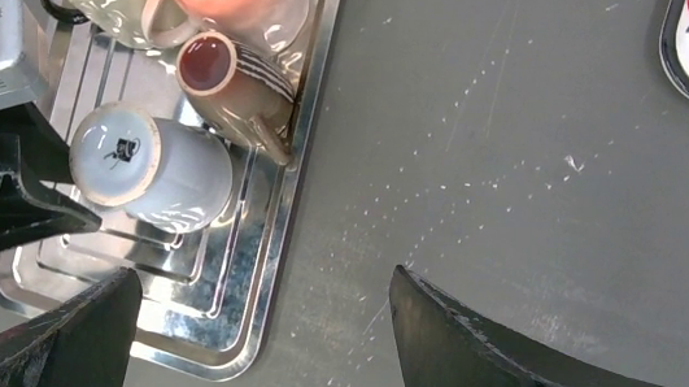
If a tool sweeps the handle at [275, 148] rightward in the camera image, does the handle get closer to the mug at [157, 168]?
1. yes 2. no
2

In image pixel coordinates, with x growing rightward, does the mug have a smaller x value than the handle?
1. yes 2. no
1

